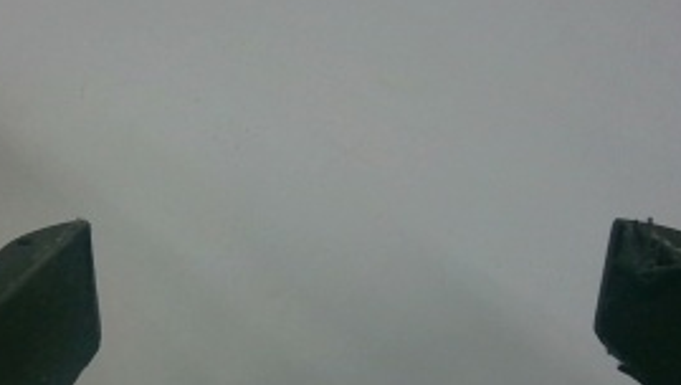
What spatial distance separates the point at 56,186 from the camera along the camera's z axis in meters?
0.190

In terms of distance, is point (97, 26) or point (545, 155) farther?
point (97, 26)

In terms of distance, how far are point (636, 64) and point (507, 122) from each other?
7.8cm

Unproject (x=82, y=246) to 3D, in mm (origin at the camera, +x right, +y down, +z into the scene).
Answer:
(-39, 8, 80)

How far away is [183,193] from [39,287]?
0.409 ft

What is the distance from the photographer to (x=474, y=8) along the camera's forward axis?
27.8 cm

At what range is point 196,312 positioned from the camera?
16.6 cm

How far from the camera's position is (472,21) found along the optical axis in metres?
0.272

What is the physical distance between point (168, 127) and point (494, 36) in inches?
6.16

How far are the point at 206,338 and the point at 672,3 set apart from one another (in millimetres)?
282

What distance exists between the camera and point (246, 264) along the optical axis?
0.583ft

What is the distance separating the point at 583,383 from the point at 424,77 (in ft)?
0.448

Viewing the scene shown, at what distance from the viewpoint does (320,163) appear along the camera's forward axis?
0.682ft

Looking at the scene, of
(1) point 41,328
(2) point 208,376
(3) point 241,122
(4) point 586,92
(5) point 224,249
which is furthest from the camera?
(4) point 586,92

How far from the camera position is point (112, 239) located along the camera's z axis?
0.586 ft

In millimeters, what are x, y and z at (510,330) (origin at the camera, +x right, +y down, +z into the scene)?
(52, 43, 173)

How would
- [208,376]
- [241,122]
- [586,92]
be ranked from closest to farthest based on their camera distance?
[208,376] → [241,122] → [586,92]

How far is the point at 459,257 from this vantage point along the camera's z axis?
0.188 meters

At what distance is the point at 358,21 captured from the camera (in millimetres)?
265

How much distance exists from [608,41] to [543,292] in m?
0.148

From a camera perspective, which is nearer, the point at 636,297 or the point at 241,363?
the point at 636,297

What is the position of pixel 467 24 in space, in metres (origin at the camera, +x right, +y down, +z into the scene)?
(0.060, -0.080, 0.270)

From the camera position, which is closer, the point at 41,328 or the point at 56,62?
the point at 41,328
